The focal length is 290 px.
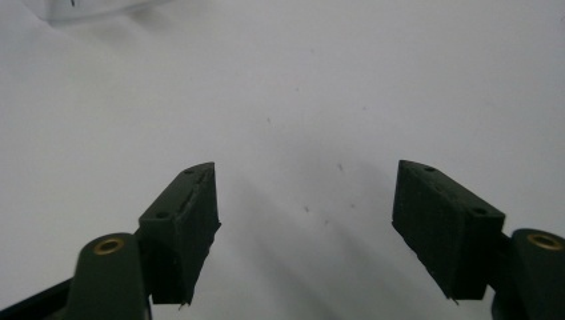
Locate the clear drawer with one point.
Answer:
(87, 7)

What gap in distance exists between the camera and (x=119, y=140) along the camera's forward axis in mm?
167

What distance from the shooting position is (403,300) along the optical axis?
12.2 cm

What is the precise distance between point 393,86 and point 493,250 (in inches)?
4.85

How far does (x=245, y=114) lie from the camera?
16.8 centimetres

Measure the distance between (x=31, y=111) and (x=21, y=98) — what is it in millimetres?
14

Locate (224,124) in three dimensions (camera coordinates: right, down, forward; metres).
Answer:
(-0.033, -0.020, 0.166)

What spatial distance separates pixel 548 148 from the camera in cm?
14.8

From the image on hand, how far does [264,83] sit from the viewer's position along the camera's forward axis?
0.583 ft

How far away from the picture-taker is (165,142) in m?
0.163

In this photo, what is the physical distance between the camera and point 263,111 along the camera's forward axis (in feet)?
0.554

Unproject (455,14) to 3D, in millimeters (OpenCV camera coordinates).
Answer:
(118, -100, 197)

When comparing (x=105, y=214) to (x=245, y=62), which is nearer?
(x=105, y=214)

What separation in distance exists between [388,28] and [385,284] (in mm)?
160

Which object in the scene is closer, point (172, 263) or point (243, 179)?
point (172, 263)

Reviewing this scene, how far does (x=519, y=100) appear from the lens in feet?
0.534

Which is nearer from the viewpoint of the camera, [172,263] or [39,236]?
[172,263]

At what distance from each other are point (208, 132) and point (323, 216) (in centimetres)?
7.9
